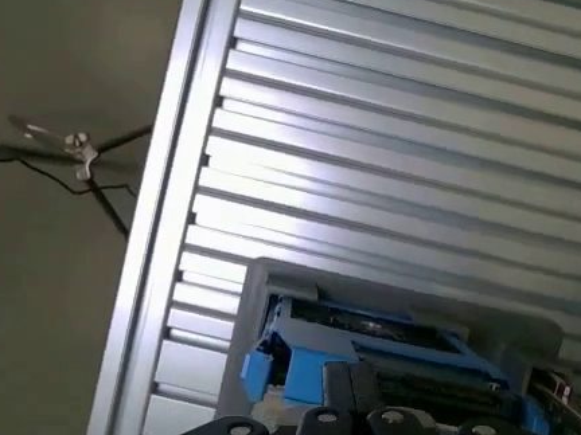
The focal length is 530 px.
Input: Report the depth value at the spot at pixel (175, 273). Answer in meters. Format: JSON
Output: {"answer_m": 0.364}
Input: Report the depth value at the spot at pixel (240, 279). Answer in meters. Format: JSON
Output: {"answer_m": 0.362}
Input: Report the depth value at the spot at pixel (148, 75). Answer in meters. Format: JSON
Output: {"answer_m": 1.231}
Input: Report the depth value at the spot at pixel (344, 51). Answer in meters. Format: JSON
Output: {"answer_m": 0.357}
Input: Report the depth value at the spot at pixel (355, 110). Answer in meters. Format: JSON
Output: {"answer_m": 0.357}
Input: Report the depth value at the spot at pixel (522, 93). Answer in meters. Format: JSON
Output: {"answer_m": 0.353}
